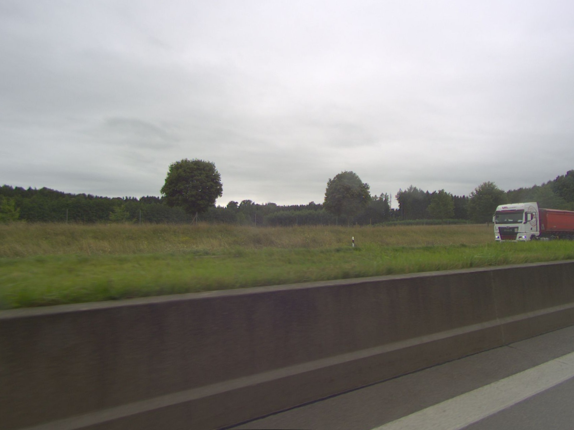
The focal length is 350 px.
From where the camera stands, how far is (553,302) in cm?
547

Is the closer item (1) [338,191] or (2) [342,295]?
(2) [342,295]

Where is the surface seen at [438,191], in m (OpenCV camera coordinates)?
(28.75, -4.28, 68.55)

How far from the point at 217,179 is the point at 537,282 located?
118 feet

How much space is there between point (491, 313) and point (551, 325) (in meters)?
1.66

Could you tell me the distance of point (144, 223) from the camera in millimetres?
27367

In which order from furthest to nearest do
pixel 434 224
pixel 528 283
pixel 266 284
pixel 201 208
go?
1. pixel 434 224
2. pixel 201 208
3. pixel 528 283
4. pixel 266 284

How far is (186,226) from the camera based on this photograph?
2856 cm

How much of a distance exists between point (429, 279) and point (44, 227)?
85.6ft

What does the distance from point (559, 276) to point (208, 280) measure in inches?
219

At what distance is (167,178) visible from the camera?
37119mm

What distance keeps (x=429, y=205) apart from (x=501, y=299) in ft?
221

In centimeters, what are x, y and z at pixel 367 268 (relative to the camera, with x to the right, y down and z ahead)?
(88, 57, 395)

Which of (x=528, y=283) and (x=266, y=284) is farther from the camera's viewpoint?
(x=528, y=283)

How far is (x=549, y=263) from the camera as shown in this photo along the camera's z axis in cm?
551

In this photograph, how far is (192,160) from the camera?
125 ft

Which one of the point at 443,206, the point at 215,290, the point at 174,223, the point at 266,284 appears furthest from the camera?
the point at 443,206

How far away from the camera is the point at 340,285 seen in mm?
3464

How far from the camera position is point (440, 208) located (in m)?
66.4

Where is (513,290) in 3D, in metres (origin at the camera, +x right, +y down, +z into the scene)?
(3.07, 0.99, 4.92)

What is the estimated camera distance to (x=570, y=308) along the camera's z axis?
544cm

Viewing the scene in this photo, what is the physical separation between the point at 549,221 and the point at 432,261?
3634cm

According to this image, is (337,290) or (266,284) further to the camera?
(337,290)
